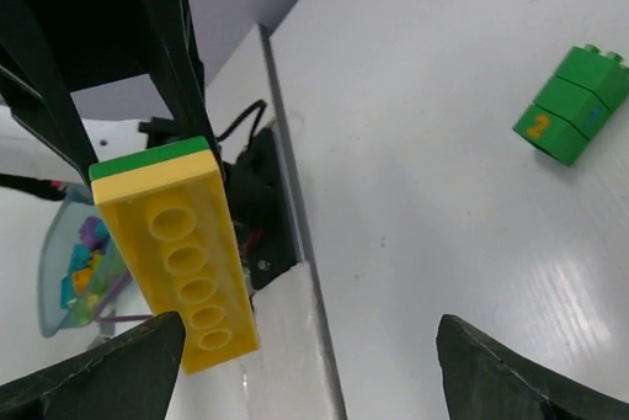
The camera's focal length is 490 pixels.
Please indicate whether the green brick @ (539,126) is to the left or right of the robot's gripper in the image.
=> right
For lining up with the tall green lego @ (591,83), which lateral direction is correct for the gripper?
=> right
